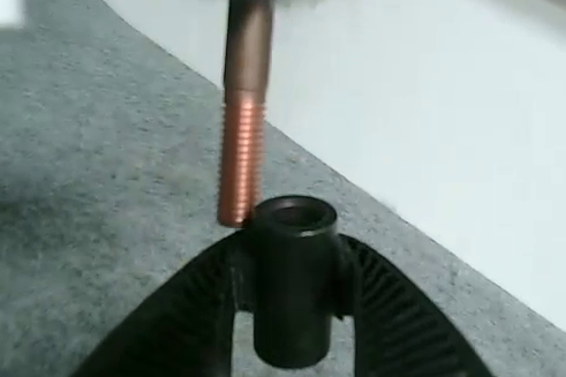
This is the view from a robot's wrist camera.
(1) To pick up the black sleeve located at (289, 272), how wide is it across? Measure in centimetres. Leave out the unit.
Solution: 2.2
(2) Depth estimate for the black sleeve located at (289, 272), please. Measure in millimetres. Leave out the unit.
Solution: 110
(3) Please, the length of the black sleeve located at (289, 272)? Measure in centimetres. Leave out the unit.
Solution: 3.9
